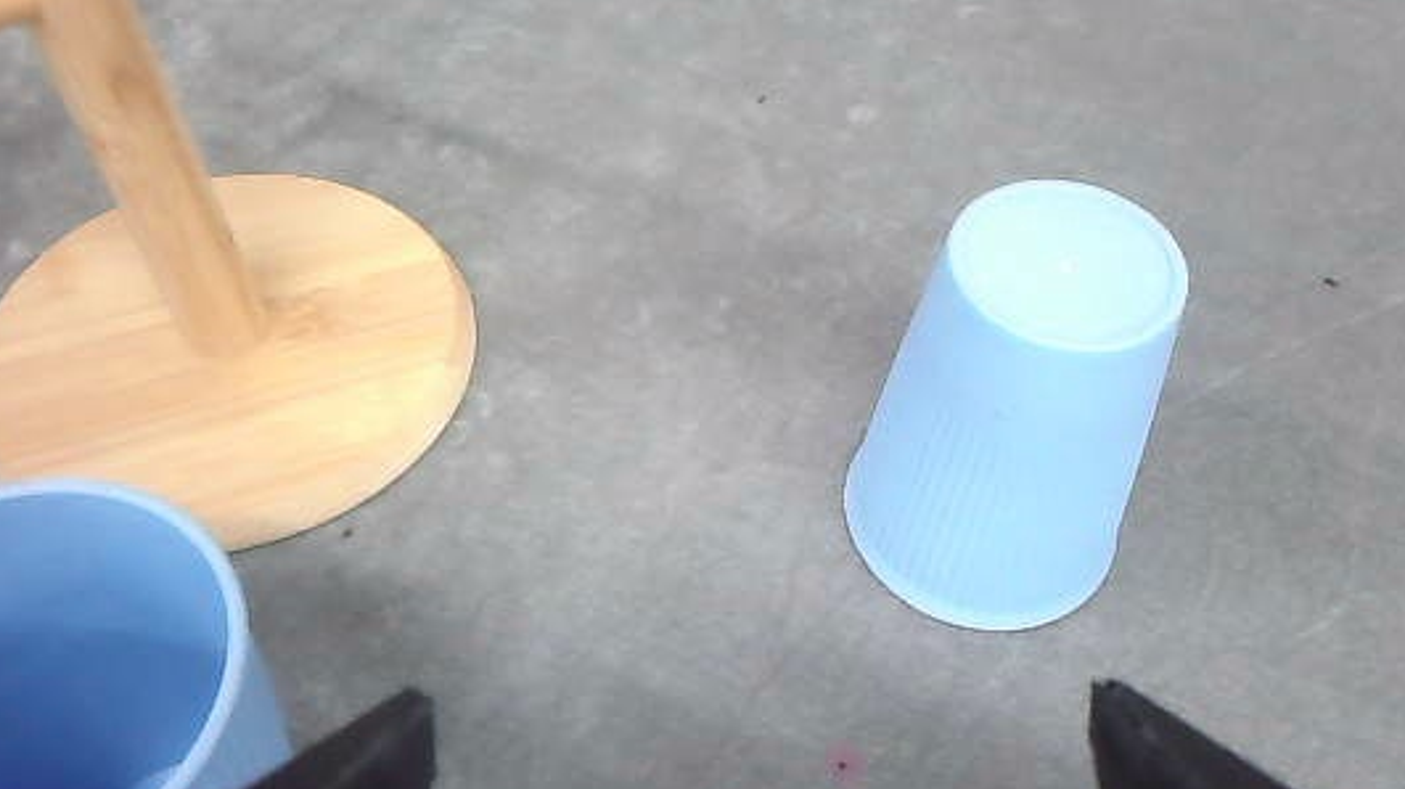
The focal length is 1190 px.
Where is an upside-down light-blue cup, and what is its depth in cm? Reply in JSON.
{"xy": [1022, 409], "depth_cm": 28.1}
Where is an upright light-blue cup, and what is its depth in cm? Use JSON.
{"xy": [54, 695], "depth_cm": 26.4}
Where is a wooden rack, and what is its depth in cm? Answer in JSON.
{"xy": [107, 101], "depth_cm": 28.7}
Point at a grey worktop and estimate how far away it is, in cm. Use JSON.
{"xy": [686, 46], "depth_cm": 49.5}
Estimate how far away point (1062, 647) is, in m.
0.342
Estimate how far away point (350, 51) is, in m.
0.481
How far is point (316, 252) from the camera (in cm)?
39.6
